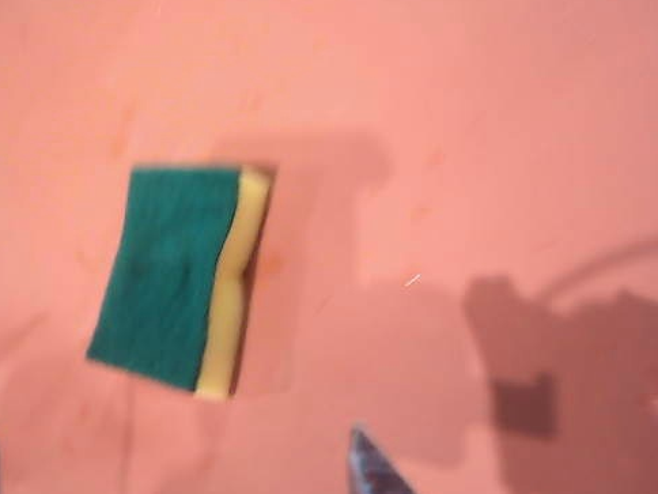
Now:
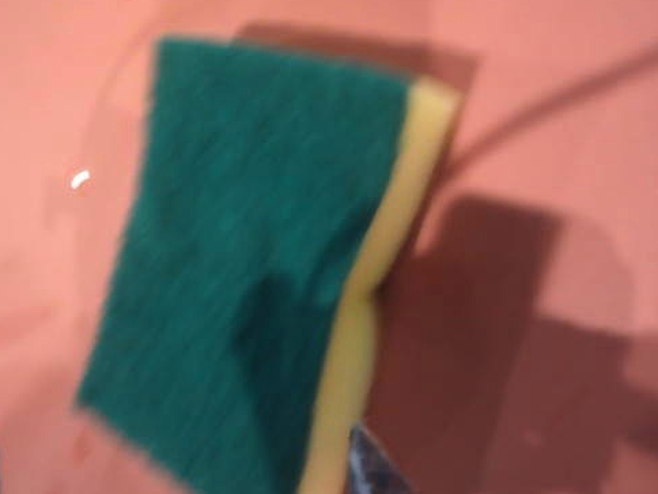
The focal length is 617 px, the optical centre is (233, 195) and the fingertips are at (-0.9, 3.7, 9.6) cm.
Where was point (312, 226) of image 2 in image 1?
[204, 237]
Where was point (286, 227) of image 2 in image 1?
[193, 240]
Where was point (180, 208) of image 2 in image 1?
[144, 242]
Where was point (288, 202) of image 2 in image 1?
[194, 229]
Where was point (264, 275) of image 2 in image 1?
[185, 264]
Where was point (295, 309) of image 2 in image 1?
[199, 275]
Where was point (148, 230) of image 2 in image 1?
[129, 254]
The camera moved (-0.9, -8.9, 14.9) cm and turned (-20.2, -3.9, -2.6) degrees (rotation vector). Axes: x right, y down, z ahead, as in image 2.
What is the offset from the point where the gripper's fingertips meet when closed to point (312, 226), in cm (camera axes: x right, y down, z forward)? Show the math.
In image 1: (204, 237)
Lens distortion: small
With the camera's turn undone = (204, 237) rotated by (20.2, 3.9, 2.6) degrees = (249, 14)
Parallax in y = 14 - 226 = -212 px
Pixels from centre = 14 - 195 = -181 px
Depth = (focal length × move down - pixels from centre × move ahead) / parallax = (617 × (-8.9) - (-181) × 14.9) / (-212) = (-5491.3 - (-2696.9)) / (-212) = -2794.4 / (-212) = 13.2 cm
Right of the camera = (x - centre x) × depth / focal length = (312 - 233) × 13.2 / 617 = 1.7 cm
Down from the camera = (y - centre y) × depth / focal length = (226 - 195) × 13.2 / 617 = 0.7 cm
From the fingertips = (right, down, depth) - fingertips = (1.7, 0.7, 13.2) - (-0.9, 3.7, 9.6) = (2.6, -3.0, 3.6) cm
Between the fingers? no
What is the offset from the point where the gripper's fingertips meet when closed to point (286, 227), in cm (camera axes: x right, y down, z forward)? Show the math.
In image 1: (193, 240)
Lens distortion: small
With the camera's turn undone = (193, 240) rotated by (20.2, 3.9, 2.6) degrees = (238, 17)
Parallax in y = 17 - 227 = -210 px
Pixels from centre = 17 - 195 = -178 px
Depth = (focal length × move down - pixels from centre × move ahead) / parallax = (617 × (-8.9) - (-178) × 14.9) / (-210) = (-5491.3 - (-2652.2)) / (-210) = -2839.1 / (-210) = 13.5 cm
Right of the camera = (x - centre x) × depth / focal length = (286 - 233) × 13.5 / 617 = 1.2 cm
Down from the camera = (y - centre y) × depth / focal length = (227 - 195) × 13.5 / 617 = 0.7 cm
From the fingertips = (right, down, depth) - fingertips = (1.2, 0.7, 13.5) - (-0.9, 3.7, 9.6) = (2.1, -3.0, 3.9) cm
Between the fingers? no
